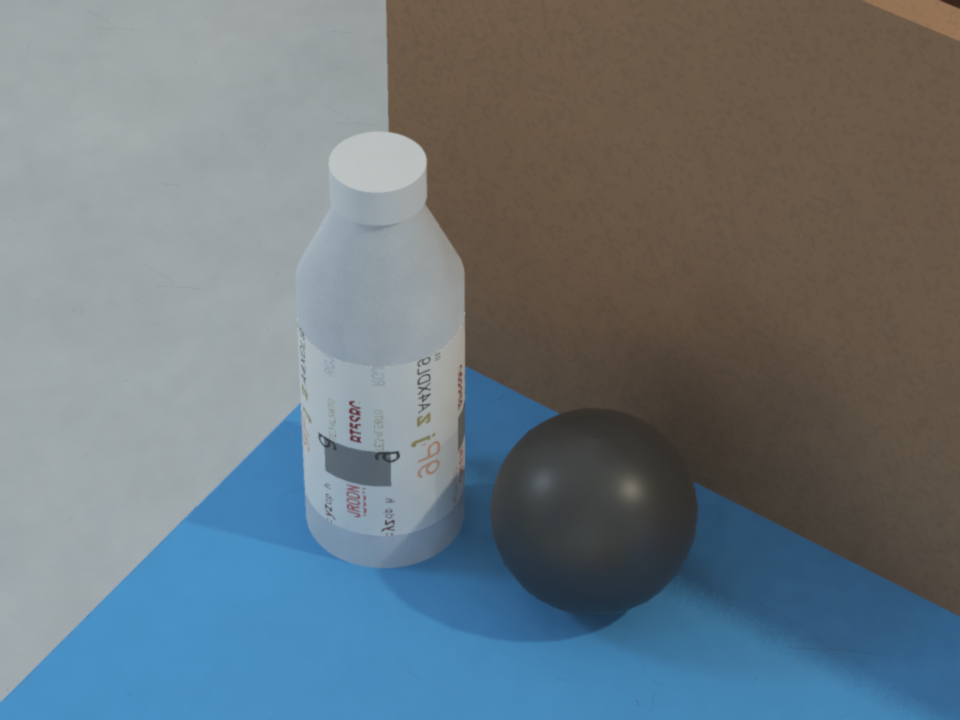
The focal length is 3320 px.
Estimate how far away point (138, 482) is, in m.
2.24
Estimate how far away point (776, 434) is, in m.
1.09
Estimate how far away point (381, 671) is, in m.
1.06
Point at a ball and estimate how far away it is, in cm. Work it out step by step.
Pixel: (594, 511)
Edge pixels: (594, 408), (594, 615)
Size in pixels = 615 - 408 = 207 px
Real size ≈ 6.6 cm
Depth = focal length × real size / size in pixels = 3320 × 6.6 / 207 = 105.9 cm
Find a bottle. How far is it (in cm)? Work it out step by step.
Pixel: (382, 362)
Edge pixels: (298, 350), (464, 350)
Size in pixels = 464 - 298 = 166 px
Real size ≈ 5.3 cm
Depth = focal length × real size / size in pixels = 3320 × 5.3 / 166 = 106.0 cm
